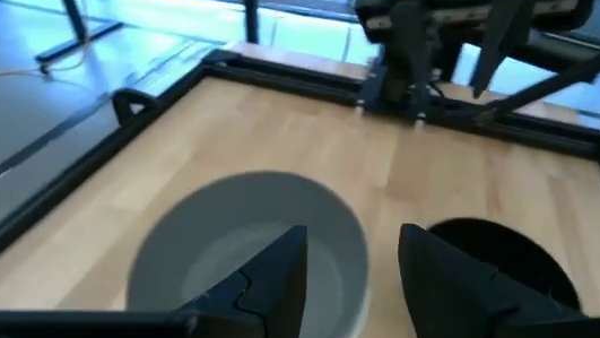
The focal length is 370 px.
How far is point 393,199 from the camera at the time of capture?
0.490 m

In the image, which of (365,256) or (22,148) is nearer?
(365,256)

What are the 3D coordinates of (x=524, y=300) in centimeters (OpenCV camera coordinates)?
(3.9, 2.3, 6.0)

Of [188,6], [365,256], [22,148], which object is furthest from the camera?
[188,6]

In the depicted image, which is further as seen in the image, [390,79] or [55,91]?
[55,91]

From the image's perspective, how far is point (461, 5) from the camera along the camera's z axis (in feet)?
1.045

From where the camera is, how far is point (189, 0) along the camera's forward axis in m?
3.390

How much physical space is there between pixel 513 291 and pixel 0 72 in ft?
9.756

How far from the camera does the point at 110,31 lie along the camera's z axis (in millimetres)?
2872

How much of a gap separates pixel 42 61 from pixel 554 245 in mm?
2908

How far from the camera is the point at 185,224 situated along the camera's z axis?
27.5 centimetres

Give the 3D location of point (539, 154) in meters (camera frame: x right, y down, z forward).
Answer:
(0.397, -0.024, 0.580)

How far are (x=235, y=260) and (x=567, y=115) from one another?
0.676m

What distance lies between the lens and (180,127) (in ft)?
1.938

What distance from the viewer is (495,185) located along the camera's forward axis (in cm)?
51.8

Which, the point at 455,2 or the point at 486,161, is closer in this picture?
the point at 455,2

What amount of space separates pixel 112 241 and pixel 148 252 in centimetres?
20.0

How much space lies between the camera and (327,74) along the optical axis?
712 millimetres

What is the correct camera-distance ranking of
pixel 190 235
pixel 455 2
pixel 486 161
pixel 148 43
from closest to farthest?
pixel 190 235, pixel 455 2, pixel 486 161, pixel 148 43

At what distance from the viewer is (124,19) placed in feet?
9.879

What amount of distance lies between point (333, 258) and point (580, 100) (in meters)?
0.717

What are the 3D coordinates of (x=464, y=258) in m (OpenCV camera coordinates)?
(0.037, 0.020, 0.080)

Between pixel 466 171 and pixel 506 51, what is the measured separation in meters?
0.274
